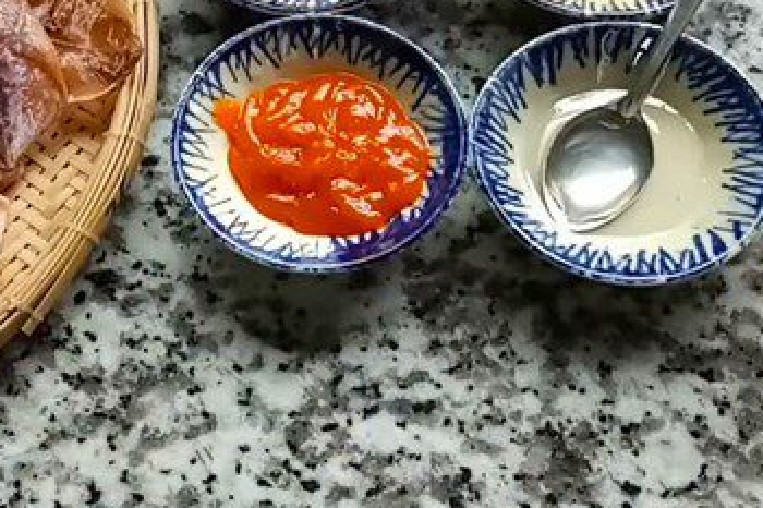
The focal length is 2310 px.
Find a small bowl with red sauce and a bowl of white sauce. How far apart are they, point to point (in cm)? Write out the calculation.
Small bowl with red sauce: pixel (319, 142), depth: about 70.9 cm
Bowl of white sauce: pixel (683, 134), depth: about 71.9 cm
Difference in the image plane: about 11.4 cm
Depth difference = 71.9 - 70.9 = 1.0 cm
Total distance = sqrt(difference in the image plane^2 + depth difference^2) = sqrt(11.4^2 + 1.0^2) = 11.4 cm
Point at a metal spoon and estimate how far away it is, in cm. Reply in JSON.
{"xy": [620, 127], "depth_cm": 71.5}
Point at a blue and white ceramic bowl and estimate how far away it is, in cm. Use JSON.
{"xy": [299, 62], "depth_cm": 73.1}
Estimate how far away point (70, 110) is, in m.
0.730
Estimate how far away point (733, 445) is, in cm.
69.4
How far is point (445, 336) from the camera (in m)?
0.712
